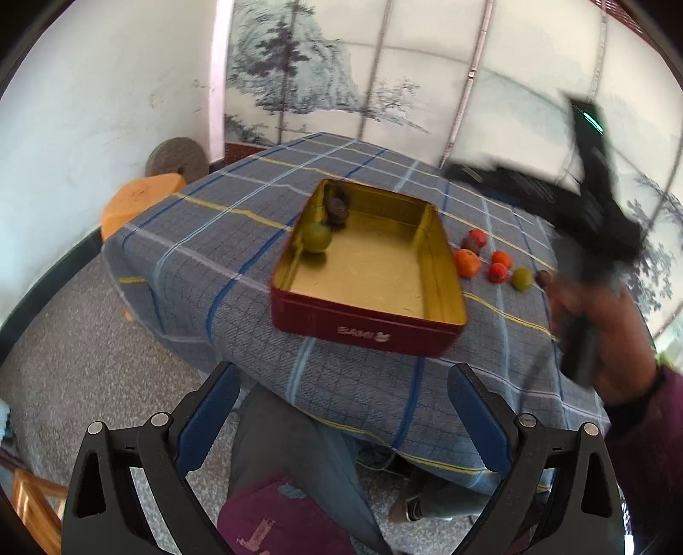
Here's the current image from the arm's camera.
<question>Which has the lower depth value, the point at [242, 75] or the point at [155, 394]? Use a full sentence.</question>
<answer>In the depth comparison of the point at [242, 75] and the point at [155, 394], the closer one is the point at [155, 394].</answer>
<question>Depth estimate for the point at [415, 238], please. Use a full sentence.</question>
<answer>The z-distance from the camera to the point at [415, 238] is 37.7 cm.</answer>
<question>Is the point at [224, 439] nearer the camera than the point at [468, 202], or is it the reverse? Use a full sentence.</question>
<answer>Checking the point at [224, 439] against the point at [468, 202], the one with less depth is the point at [468, 202].</answer>
<question>I'd like the distance from the camera to the point at [274, 383]. Use a full sentence.</question>
<answer>From the lens, the point at [274, 383] is about 22.4 cm away.</answer>
<question>How far is the point at [459, 124] from where the picture was taken? Use a full sentence.</question>
<answer>The depth at the point at [459, 124] is 81.5 cm.</answer>
<question>Straight-line distance, the point at [224, 439] to the point at [155, 394]? Use a full sentence.</question>
<answer>Taking depth into account, the point at [224, 439] and the point at [155, 394] are 29.9 cm apart.</answer>
<question>So how far is the point at [274, 383] from the point at [468, 202]? Use a full sentence.</question>
<answer>As the crow flies, the point at [274, 383] to the point at [468, 202] is 55.9 cm.</answer>
<question>How much distance lies between the point at [415, 238] and the point at [459, 124], point to point? Use a full sentence.</question>
<answer>A string stretched from the point at [415, 238] to the point at [459, 124] would measure 80.4 cm.</answer>
